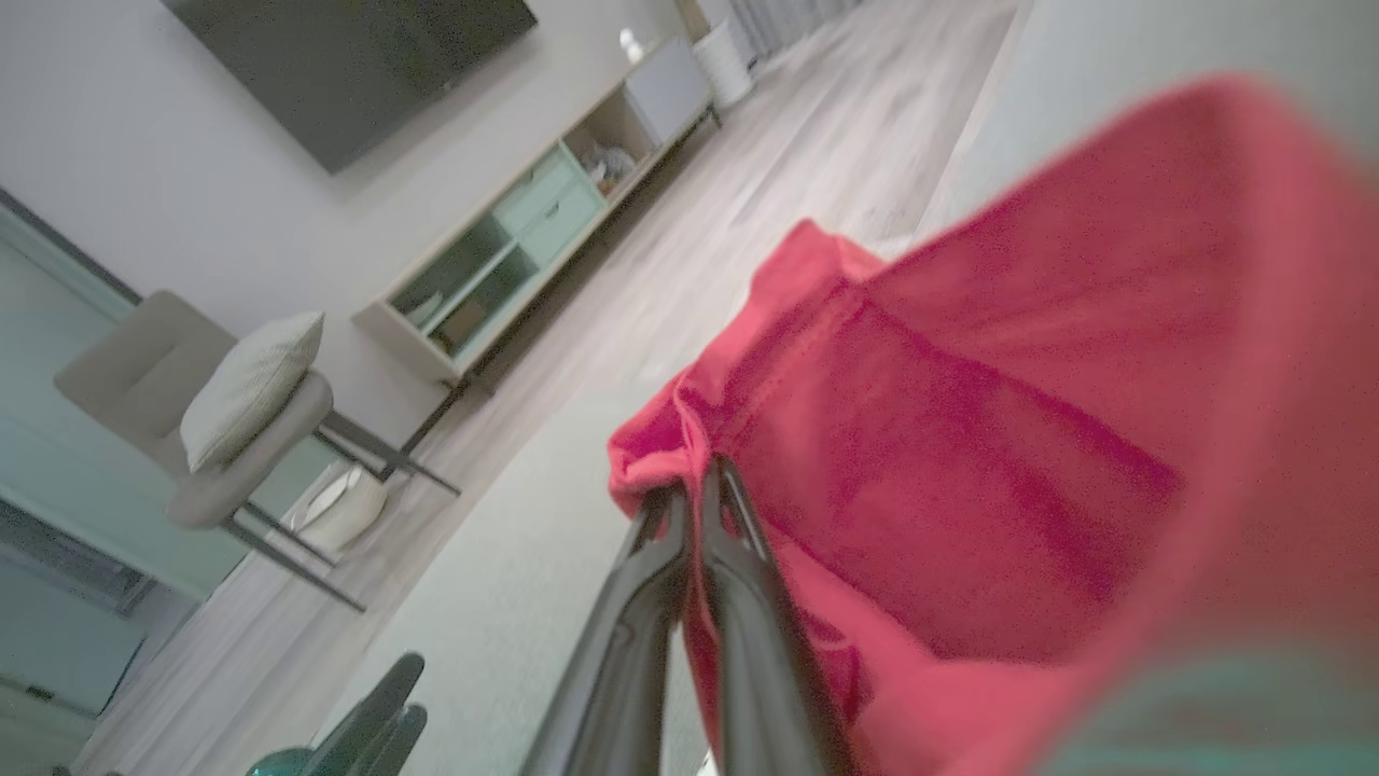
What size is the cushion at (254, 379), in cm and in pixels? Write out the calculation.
Real size ≈ 42.8 cm
Edge pixels: (189, 467), (304, 313)
Size in the image = √((304 - 189)² + (467 - 313)²) = 192 px
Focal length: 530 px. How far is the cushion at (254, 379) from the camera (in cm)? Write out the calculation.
Depth = focal length · real size / size in the image = 530 · 42.8 / 192 = 118.1 cm
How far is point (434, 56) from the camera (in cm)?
200.2
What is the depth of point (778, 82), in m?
2.67
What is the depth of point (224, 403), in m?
1.18
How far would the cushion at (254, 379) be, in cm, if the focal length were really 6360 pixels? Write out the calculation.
Depth = focal length · real size / size in the image = 6360 · 42.8 / 192 = 1417.8 cm
